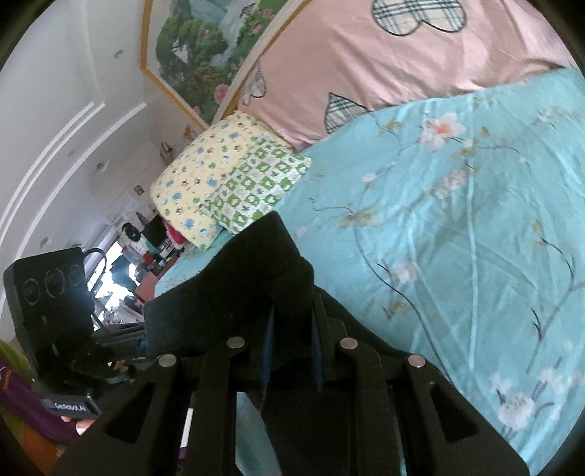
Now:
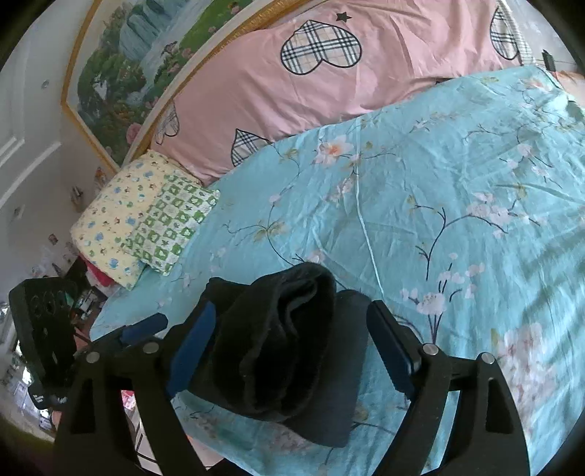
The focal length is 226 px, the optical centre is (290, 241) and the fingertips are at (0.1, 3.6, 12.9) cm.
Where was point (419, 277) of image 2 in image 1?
[520, 362]
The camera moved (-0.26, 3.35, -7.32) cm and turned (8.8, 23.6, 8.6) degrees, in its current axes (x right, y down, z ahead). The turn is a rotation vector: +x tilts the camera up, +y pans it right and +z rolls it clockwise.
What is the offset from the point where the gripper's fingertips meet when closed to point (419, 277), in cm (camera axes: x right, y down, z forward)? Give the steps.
In image 1: (520, 362)
Lens distortion: too large to triangulate
Depth by eye ≈ 17.5 cm
Right of the camera ≈ 11.5 cm
Down from the camera ≈ 3.2 cm
From the fingertips = (right, down, depth) − fingertips = (11.5, 3.2, 17.5) − (0.1, 3.6, 12.9) = (11.4, -0.4, 4.6) cm
Between the fingers? no
